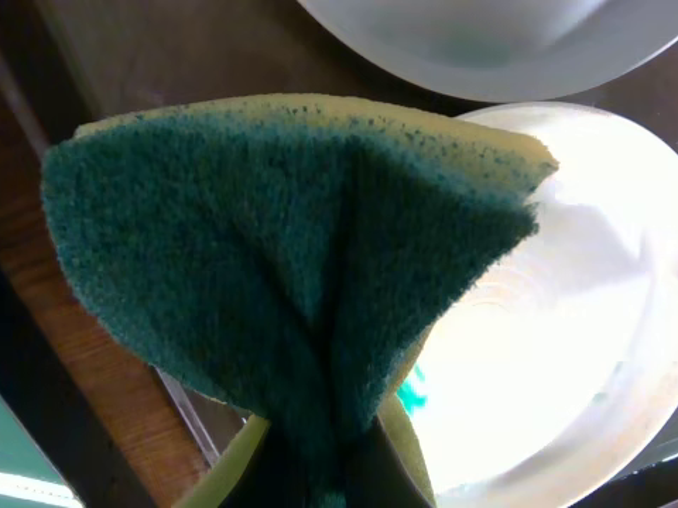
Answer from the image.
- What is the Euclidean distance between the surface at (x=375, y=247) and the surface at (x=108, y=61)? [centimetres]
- 11.8 cm
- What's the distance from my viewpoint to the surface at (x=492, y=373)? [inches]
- 8.0 in
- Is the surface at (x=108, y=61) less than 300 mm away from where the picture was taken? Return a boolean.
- True
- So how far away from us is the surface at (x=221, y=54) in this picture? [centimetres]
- 14.5 cm
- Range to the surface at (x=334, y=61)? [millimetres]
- 152 mm
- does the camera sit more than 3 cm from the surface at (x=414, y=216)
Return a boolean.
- True
